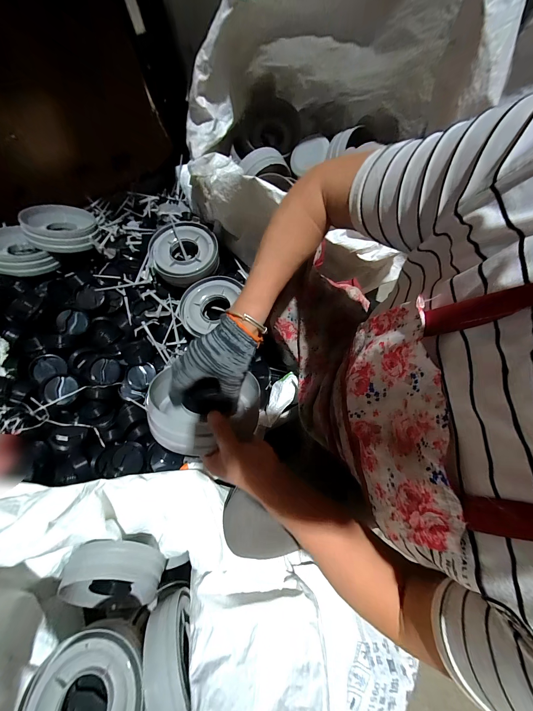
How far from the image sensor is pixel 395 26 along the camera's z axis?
0.488 metres

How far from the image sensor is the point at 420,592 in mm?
267

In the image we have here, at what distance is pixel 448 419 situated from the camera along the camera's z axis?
0.678 feet

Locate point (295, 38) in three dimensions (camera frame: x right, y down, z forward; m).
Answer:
(0.065, -0.712, 0.572)

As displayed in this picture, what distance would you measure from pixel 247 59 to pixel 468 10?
504 millimetres

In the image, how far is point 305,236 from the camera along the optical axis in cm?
30.6

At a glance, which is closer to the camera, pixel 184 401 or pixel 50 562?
pixel 184 401

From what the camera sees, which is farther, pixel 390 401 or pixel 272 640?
pixel 272 640

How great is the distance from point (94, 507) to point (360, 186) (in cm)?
58.1

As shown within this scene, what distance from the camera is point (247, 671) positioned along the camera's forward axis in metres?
0.360

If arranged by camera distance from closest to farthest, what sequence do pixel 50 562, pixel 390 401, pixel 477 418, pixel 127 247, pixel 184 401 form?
pixel 477 418 → pixel 390 401 → pixel 184 401 → pixel 50 562 → pixel 127 247

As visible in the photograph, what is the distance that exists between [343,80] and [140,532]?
1.181m

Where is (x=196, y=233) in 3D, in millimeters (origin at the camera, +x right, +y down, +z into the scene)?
(-177, -308, 643)

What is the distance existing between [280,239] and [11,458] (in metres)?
0.597

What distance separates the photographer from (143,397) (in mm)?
613

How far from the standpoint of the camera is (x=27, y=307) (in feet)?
1.876

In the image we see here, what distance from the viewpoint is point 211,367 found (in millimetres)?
319

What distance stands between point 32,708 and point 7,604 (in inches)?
5.04

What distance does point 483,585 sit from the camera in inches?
6.63

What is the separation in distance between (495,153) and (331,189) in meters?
0.155

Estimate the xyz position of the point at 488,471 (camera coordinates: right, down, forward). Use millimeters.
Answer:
(153, 80, 175)

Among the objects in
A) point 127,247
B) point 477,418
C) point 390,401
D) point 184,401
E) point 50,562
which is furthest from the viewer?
point 127,247

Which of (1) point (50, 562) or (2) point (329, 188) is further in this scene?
(1) point (50, 562)
